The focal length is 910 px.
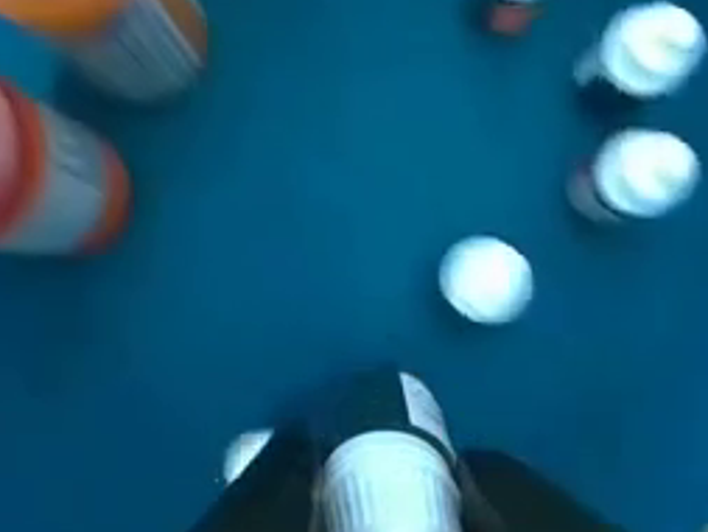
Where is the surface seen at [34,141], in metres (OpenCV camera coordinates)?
(-0.059, -0.023, 0.165)

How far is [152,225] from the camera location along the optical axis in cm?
23.4

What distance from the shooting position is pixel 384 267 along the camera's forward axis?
23.5cm

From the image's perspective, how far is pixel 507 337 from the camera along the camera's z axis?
0.235 metres

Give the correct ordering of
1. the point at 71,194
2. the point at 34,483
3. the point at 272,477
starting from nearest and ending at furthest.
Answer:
1. the point at 272,477
2. the point at 71,194
3. the point at 34,483

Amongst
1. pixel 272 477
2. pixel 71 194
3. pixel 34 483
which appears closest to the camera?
pixel 272 477

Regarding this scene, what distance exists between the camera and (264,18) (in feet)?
0.772

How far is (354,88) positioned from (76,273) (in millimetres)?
86

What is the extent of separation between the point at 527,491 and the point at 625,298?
156mm

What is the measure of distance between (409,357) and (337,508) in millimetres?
145

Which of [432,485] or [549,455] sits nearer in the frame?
[432,485]

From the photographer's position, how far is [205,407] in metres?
0.234

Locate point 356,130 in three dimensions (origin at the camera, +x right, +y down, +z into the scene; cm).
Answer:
(0.0, -3.4, 23.5)

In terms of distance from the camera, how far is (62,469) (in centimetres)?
23.4

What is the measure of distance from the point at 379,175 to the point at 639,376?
0.276ft

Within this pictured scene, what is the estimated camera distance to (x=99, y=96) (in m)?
0.234

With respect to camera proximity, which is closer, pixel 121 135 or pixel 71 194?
pixel 71 194

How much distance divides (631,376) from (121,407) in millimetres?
132

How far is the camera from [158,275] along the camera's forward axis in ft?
0.769

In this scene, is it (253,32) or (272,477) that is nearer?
(272,477)

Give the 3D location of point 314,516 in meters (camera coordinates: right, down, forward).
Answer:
(-0.004, 0.023, 0.082)

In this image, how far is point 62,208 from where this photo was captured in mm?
185

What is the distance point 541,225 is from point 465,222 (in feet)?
0.063
